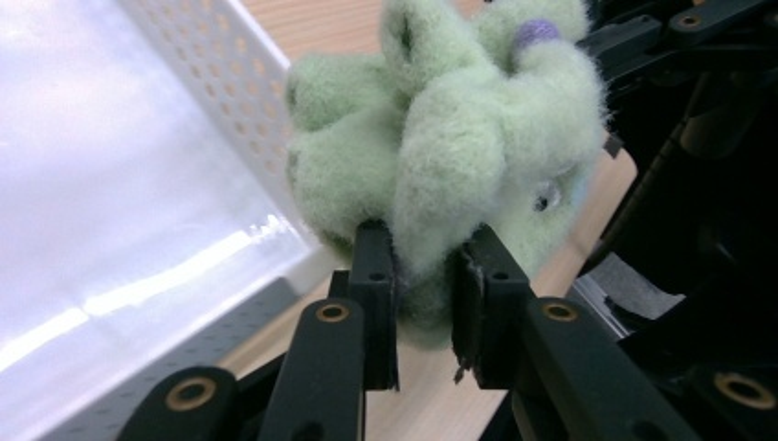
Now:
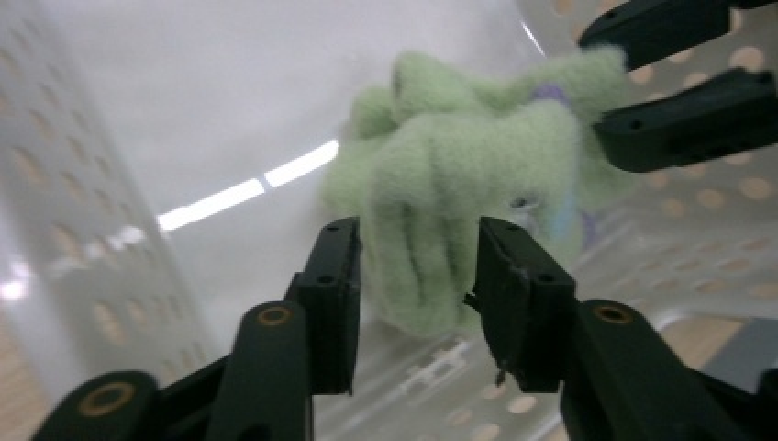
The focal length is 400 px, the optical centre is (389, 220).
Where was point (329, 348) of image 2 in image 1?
on the gripper
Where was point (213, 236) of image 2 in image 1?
out of view
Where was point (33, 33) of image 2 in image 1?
out of view
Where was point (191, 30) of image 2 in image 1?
out of view
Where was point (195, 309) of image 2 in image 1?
out of view
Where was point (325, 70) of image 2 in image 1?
out of view
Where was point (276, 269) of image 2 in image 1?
out of view
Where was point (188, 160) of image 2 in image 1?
out of view
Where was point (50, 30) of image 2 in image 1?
out of view
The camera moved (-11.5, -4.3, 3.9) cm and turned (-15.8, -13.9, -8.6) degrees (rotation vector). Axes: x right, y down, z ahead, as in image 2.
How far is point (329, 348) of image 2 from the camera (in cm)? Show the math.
Same point in image 1: it moves with the camera, so can't triangulate
Estimated depth ≈ 7.4 cm
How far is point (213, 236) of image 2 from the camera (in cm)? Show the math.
Same point in image 1: out of view, so can't triangulate
Estimated depth ≈ 14.2 cm
